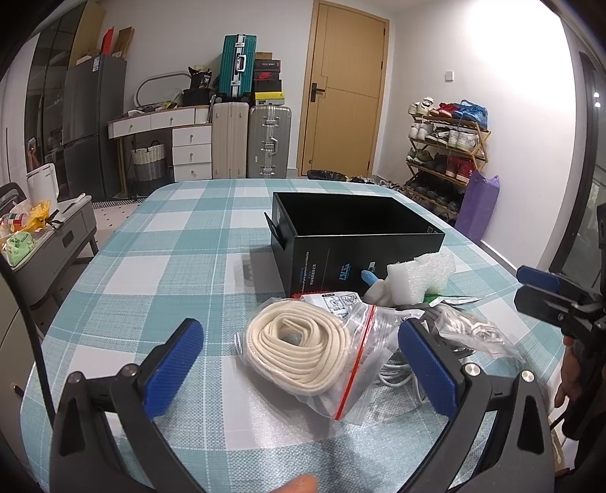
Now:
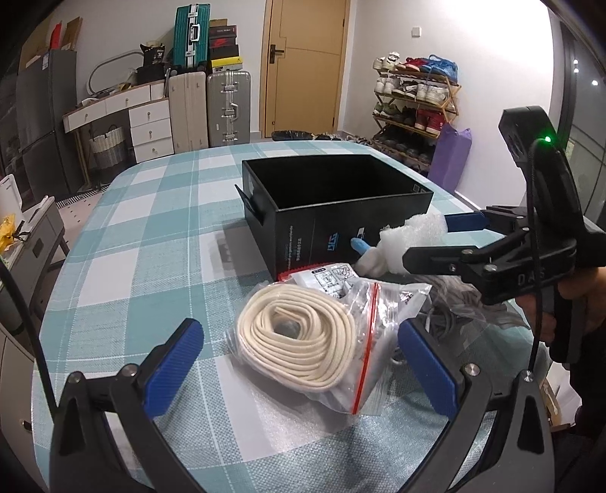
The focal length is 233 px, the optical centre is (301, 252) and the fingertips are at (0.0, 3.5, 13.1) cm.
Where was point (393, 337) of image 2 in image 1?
[382, 355]
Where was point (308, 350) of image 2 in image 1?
[305, 355]
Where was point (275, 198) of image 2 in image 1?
[296, 226]
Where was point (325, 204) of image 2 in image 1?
[340, 236]
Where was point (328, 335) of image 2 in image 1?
[324, 345]
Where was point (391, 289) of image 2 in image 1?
[388, 313]
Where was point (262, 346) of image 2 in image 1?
[266, 350]
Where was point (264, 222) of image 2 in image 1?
[285, 248]
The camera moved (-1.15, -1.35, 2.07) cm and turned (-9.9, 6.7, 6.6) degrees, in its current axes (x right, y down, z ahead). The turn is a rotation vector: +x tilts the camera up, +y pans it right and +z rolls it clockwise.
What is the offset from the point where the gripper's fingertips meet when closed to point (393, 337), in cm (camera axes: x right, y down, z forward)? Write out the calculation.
In image 1: (382, 355)
Lens distortion: large, but it mostly cancels out here
Corrected for the turn = (382, 355) rotated by (9.9, -6.7, -6.6) degrees = (357, 300)
Shift in y = 300 - 337 = -37 px
Pixels from centre = 300 - 252 = 48 px
Depth = (focal length * move down - pixels from centre * move ahead) / shift = (233 * (-1.35) - 48 * 2.07) / (-37) = (-314.55 - 99.36) / (-37) = -413.91 / (-37) = 11.2 cm
Right of the camera: about 4.9 cm
Down from the camera: about 4.6 cm
Offset = (right, down, depth) - fingertips = (4.9, 4.6, 11.2) - (0.0, 3.5, 13.1) = (4.9, 1.1, -1.9) cm
Between the fingers? maybe
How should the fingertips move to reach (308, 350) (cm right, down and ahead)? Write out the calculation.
In image 1: (305, 355)
Lens distortion: small
Corrected for the turn = (305, 355) rotated by (9.9, -6.7, -6.6) degrees = (287, 311)
Shift in y = 311 - 350 = -39 px
Pixels from centre = 311 - 252 = 59 px
Depth = (focal length * move down - pixels from centre * move ahead) / shift = (233 * (-1.35) - 59 * 2.07) / (-39) = (-314.55 - 122.13) / (-39) = -436.68 / (-39) = 11.2 cm
Right of the camera: about 0.4 cm
Down from the camera: about 5.0 cm
Offset = (right, down, depth) - fingertips = (0.4, 5.0, 11.2) - (0.0, 3.5, 13.1) = (0.4, 1.5, -1.9) cm
Between the fingers? yes
